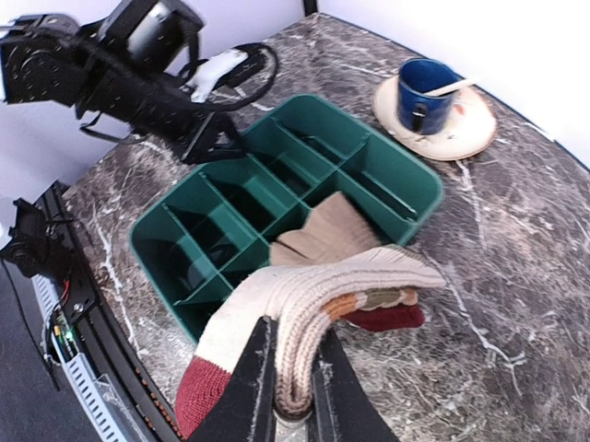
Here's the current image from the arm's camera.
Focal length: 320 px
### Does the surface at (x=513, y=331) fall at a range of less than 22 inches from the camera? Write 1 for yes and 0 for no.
1

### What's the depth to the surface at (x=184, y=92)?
11.1 inches

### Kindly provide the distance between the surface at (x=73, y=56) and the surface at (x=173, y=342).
13.2 inches

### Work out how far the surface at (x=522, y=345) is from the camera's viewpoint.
11.5 inches

